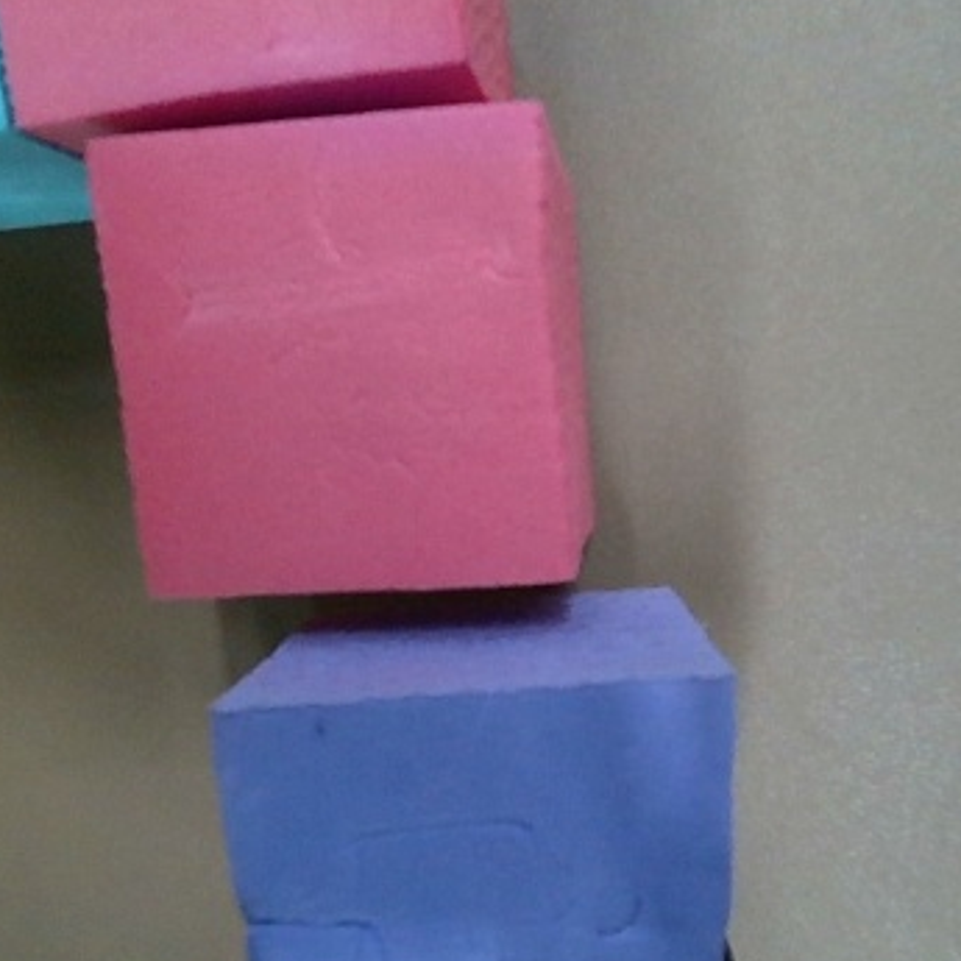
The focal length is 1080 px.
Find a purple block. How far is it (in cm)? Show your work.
Location: (483, 806)
Endpoints: (245, 914), (728, 875)
Span in the image = √((728 − 245)² + (914 − 875)²) = 485 px
True span ≈ 5.6 cm
Distance = focal length × true span ÷ span in the image = 1080 × 5.6 ÷ 485 = 12.5 cm
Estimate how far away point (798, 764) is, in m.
0.205
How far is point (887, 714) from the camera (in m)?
0.201
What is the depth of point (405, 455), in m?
0.140
